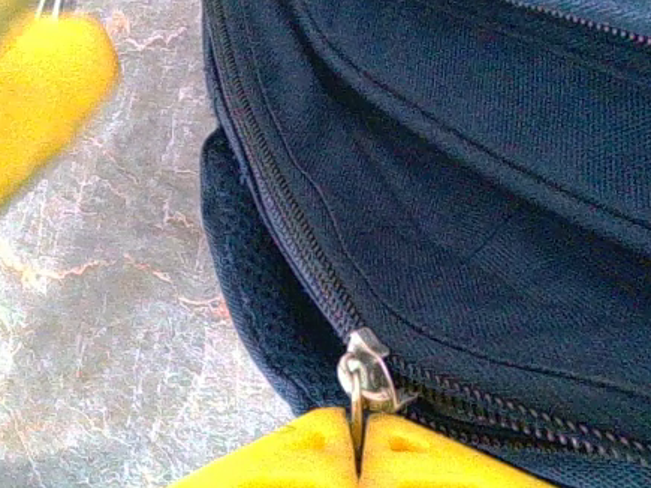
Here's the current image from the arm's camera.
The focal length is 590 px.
Query: How far is the surface at (175, 436) to the surface at (229, 440)? Tell me briefly.
Result: It comes to 32 millimetres.
Query: Check whether the distance from the camera to the surface at (229, 440) exceeds 500 millimetres. True or false?
Result: false
Query: Compare the depth of the surface at (346, 95) and the surface at (222, 440). Which is farther? Tell me briefly.
Result: The surface at (222, 440), it's more distant.
Query: The surface at (219, 437) closer than 300 millimetres to the lens? True or false?
Result: true
Query: Of the two, the surface at (334, 458) and the surface at (493, 156), which is closest to the camera? Tell me briefly.
Result: The nearer one is the surface at (334, 458).
Query: Let me know the depth of the surface at (175, 436). Tell me briefly.
Result: The camera is 254 millimetres from the surface at (175, 436).
